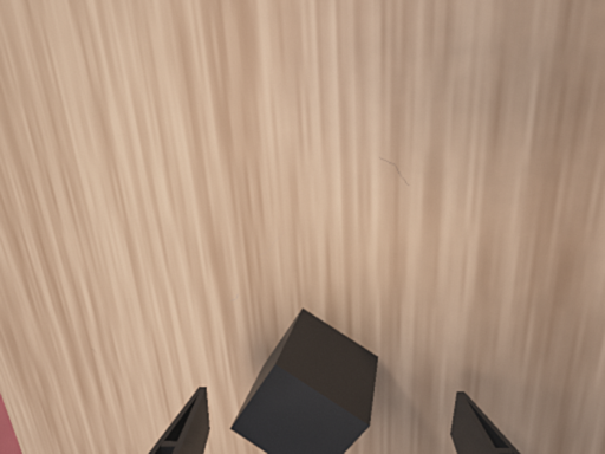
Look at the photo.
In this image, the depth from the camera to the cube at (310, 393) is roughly 0.124 meters.
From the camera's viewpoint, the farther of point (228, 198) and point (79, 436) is point (79, 436).
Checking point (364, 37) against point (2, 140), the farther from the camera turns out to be point (2, 140).
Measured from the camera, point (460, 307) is 0.139 meters away.
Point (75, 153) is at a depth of 0.157 meters.
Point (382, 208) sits 0.134 meters from the camera.
